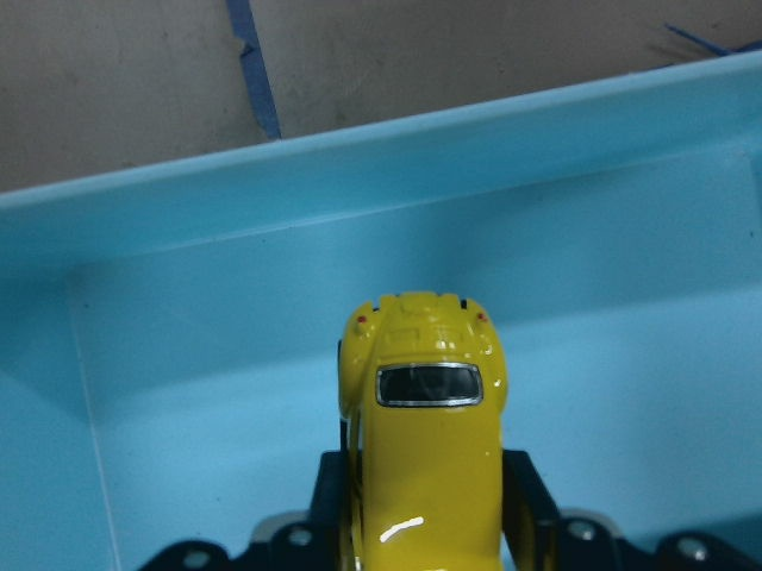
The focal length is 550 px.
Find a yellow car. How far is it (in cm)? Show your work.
Location: (422, 359)
Edges: (343, 431), (500, 431)
Span in pixels = 500 - 343 = 157 px
True span ~ 4.3 cm
Distance = focal length * true span / span in pixels = 550 * 4.3 / 157 = 15.1 cm
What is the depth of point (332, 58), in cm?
23.9
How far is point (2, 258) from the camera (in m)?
0.19
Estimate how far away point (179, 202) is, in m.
0.17
